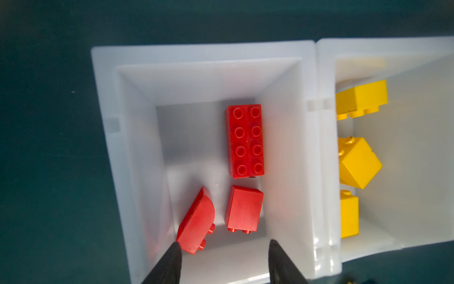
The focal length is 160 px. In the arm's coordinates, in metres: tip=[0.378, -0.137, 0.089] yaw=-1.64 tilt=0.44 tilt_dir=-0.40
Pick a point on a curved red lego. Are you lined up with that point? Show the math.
Curved red lego: at (196, 224)
Going straight down, the gripper lands at: (213, 209)
Offset right in the image ≈ -0.015 m
Offset up in the image ≈ -0.010 m
Image right, in the arm's axes = (cos(yaw), sin(yaw)) = (cos(-1.64), sin(-1.64)) = (-0.069, -0.998)
Image up, in the arm's axes = (-sin(yaw), cos(yaw)) = (0.998, -0.069)
Move = offset right × image right + offset up × image up = -0.015 × (-0.069, -0.998) + (-0.010) × (0.998, -0.069) = (-0.009, 0.016) m
Target = tip + move = (0.378, -0.137) + (-0.009, 0.016) = (0.369, -0.121) m
Distance to move = √((-0.009)² + 0.016²) = 0.018 m
Lined up (within 0.02 m)? 0.018 < 0.02, so yes
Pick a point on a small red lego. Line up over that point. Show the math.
Small red lego: at (243, 209)
Going straight down, the gripper lands at: (213, 209)
Offset right in the image ≈ 0.030 m
Offset up in the image ≈ -0.005 m
Image right, in the arm's axes = (cos(yaw), sin(yaw)) = (cos(-1.64), sin(-1.64)) = (-0.069, -0.998)
Image up, in the arm's axes = (-sin(yaw), cos(yaw)) = (0.998, -0.069)
Move = offset right × image right + offset up × image up = 0.030 × (-0.069, -0.998) + (-0.005) × (0.998, -0.069) = (-0.007, -0.030) m
Target = tip + move = (0.378, -0.137) + (-0.007, -0.030) = (0.371, -0.167) m
Distance to move = √((-0.007)² + (-0.030)²) = 0.031 m
Lined up before moving (within 0.02 m)? 0.031 ≥ 0.02, so no
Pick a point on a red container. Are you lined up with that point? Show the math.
Red container: at (201, 51)
Going straight down, the gripper lands at: (213, 209)
Offset right in the image ≈ -0.012 m
Offset up in the image ≈ 0.103 m
Image right, in the arm's axes = (cos(yaw), sin(yaw)) = (cos(-1.64), sin(-1.64)) = (-0.069, -0.998)
Image up, in the arm's axes = (-sin(yaw), cos(yaw)) = (0.998, -0.069)
Move = offset right × image right + offset up × image up = -0.012 × (-0.069, -0.998) + 0.103 × (0.998, -0.069) = (0.104, 0.005) m
Target = tip + move = (0.378, -0.137) + (0.104, 0.005) = (0.482, -0.132) m
Distance to move = √(0.104² + 0.005²) = 0.104 m
Lined up (within 0.02 m)? 0.104 ≥ 0.02, so no
